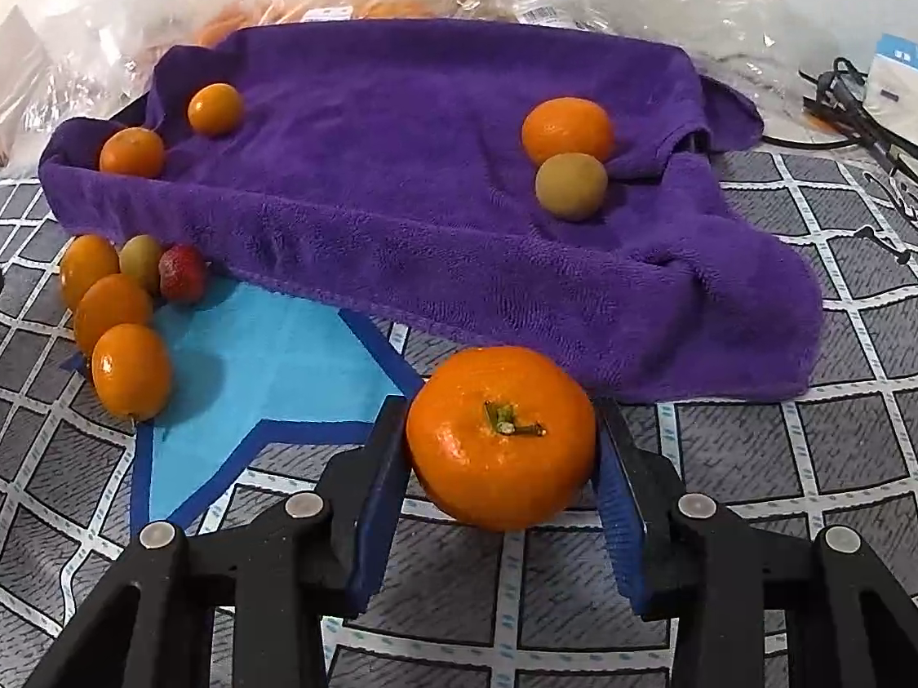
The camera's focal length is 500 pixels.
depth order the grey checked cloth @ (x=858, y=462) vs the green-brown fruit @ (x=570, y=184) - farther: green-brown fruit
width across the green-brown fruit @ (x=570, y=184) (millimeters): 28
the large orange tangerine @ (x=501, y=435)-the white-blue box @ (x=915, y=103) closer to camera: large orange tangerine
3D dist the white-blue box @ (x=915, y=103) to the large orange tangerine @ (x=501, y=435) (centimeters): 38.4
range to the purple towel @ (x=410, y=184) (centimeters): 21.7
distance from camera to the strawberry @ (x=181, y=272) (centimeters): 16.3
